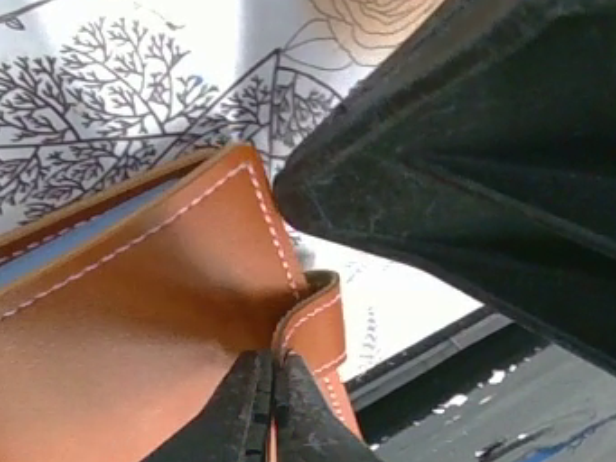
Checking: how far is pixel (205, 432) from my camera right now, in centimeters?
9.8 centimeters
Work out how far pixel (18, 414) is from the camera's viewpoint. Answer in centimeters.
13.4 centimeters
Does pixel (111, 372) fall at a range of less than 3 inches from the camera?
No
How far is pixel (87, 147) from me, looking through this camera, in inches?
5.4 inches
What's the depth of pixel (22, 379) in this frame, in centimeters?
13.1 centimeters
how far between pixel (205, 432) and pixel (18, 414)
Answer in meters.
0.052 meters
